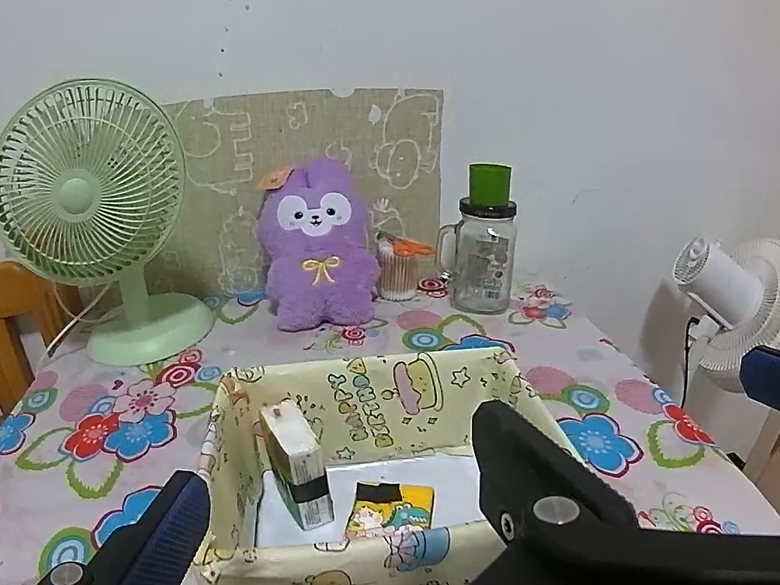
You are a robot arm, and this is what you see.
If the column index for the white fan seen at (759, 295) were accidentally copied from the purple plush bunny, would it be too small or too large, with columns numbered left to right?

Too small

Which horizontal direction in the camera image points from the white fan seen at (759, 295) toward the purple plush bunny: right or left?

Left

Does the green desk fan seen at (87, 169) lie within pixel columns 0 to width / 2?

Yes

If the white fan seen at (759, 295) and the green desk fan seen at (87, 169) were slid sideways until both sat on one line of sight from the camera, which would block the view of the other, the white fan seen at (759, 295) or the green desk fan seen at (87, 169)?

The green desk fan

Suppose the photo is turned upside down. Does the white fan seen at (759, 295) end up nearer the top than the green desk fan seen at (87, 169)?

Yes

